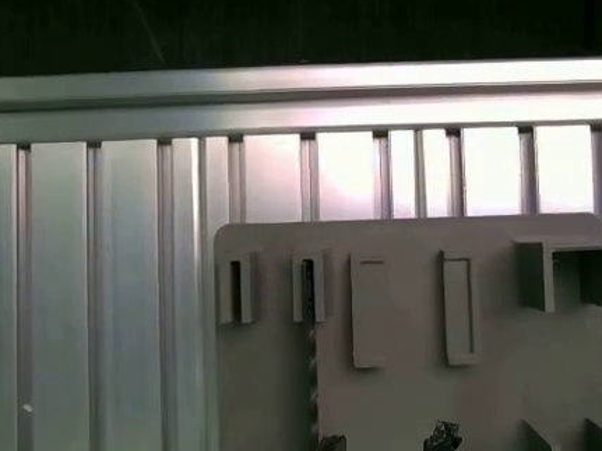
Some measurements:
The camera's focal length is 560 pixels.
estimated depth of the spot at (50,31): 118.8 cm
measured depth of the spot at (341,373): 29.0 cm
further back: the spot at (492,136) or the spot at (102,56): the spot at (102,56)
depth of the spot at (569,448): 27.7 cm
